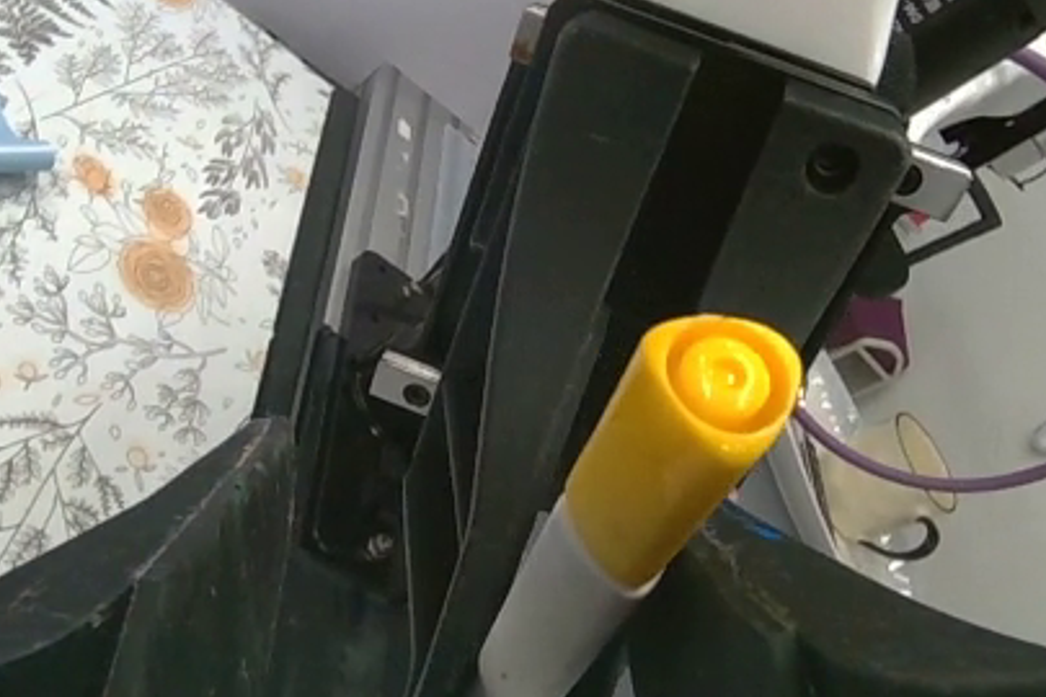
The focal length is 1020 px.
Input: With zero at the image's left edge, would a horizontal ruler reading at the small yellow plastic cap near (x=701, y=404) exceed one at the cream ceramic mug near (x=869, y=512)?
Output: No
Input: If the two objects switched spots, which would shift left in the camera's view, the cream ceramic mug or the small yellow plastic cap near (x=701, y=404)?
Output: The cream ceramic mug
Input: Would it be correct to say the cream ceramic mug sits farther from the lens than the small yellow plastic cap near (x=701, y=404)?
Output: Yes
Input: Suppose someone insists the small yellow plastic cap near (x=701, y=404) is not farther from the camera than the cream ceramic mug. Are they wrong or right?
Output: Right
